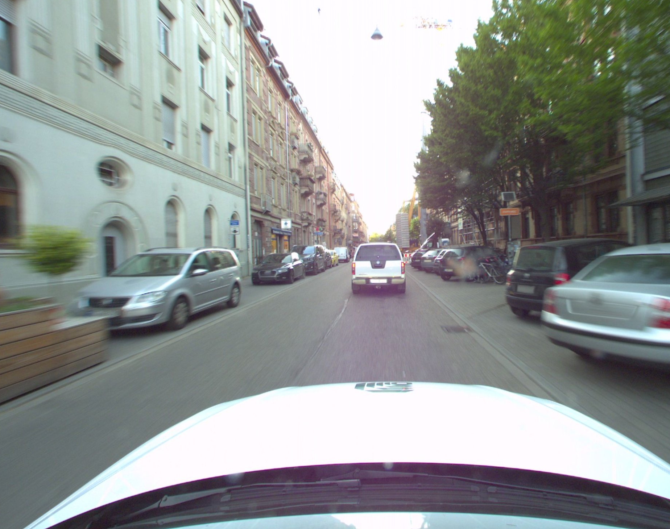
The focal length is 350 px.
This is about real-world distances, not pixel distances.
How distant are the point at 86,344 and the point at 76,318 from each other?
1.31 feet

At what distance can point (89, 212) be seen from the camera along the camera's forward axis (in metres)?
10.6

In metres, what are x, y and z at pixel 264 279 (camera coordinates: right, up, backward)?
(-2.97, -0.64, -15.94)

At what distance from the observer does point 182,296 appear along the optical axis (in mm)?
7558

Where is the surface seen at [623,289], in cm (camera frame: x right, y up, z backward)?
(293, -26, -326)

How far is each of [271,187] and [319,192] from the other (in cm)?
1938

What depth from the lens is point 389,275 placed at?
36.5 ft

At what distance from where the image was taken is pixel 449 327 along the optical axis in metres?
6.83

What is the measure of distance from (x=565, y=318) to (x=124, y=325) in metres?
6.96

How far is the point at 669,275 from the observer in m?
3.27

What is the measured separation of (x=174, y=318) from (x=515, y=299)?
6714mm

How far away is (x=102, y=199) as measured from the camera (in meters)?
11.0

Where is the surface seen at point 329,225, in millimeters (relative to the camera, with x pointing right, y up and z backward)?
(-641, 6254, -57063)

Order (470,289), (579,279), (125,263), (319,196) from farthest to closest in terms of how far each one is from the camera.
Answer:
(319,196), (470,289), (125,263), (579,279)

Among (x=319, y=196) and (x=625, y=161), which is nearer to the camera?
(x=625, y=161)

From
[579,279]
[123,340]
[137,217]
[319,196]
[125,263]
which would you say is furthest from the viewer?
[319,196]

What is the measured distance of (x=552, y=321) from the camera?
154 inches

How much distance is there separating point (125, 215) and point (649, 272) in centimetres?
1321

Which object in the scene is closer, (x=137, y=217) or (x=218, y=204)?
(x=137, y=217)

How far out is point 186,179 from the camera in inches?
607

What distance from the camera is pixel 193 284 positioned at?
7959 mm

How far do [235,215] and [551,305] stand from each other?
18860mm
